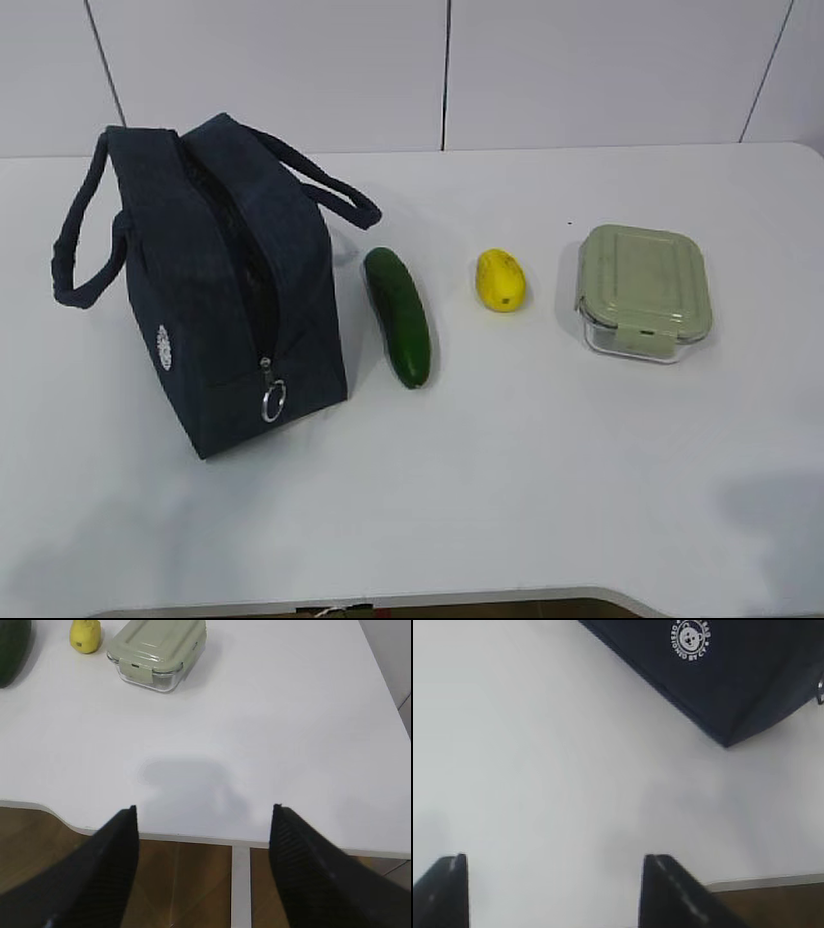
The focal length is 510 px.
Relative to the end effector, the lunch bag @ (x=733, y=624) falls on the right.
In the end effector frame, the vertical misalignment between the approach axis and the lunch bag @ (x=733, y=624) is 0.04 meters up.
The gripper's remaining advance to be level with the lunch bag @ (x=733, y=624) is 0.22 meters.
